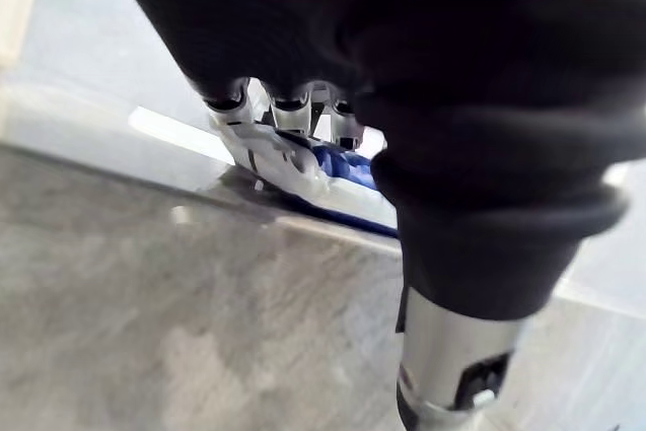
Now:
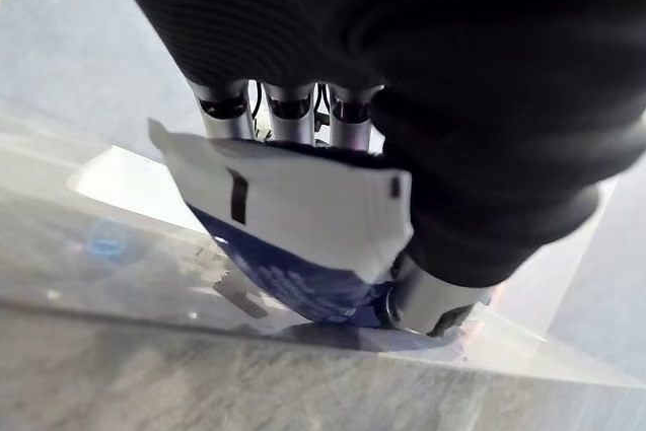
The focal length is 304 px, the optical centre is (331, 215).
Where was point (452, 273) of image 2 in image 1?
on the gripper
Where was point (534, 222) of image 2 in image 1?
on the gripper
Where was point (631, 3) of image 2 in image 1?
on the gripper
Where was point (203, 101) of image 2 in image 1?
on the gripper
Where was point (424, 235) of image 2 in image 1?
on the gripper
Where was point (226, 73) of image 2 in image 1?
on the gripper
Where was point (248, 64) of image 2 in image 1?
on the gripper
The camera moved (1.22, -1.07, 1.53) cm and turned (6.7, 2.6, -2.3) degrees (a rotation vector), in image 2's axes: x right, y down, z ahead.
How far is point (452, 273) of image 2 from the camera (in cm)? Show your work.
Match in image 1: it moves with the camera, so can't triangulate
Depth ≈ 7.1 cm
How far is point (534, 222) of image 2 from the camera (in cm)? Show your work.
Match in image 1: it moves with the camera, so can't triangulate
Depth ≈ 5.3 cm
